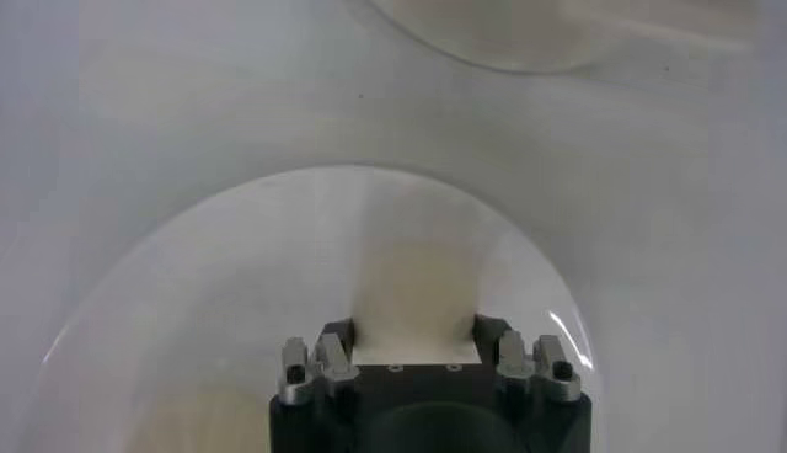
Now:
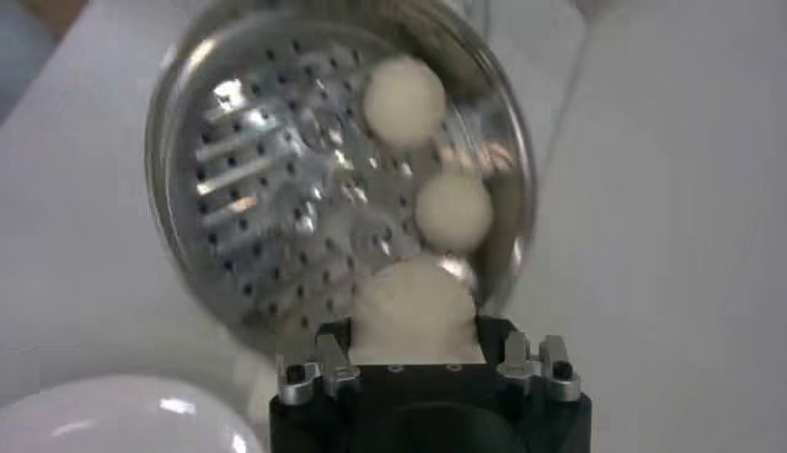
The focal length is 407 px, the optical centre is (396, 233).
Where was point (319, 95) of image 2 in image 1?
out of view
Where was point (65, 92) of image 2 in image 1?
out of view
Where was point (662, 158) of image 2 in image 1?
out of view
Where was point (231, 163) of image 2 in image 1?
out of view
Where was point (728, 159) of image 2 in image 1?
out of view
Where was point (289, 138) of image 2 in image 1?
out of view
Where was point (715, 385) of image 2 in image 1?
out of view
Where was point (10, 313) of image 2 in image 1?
[98, 118]
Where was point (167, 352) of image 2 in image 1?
[352, 149]
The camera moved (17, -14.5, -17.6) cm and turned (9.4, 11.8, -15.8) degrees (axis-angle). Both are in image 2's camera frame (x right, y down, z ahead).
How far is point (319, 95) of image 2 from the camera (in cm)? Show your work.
In image 1: out of view, so can't triangulate
Estimated depth ≈ 34.6 cm
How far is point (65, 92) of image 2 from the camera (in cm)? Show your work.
In image 1: out of view, so can't triangulate
Estimated depth ≈ 39.0 cm
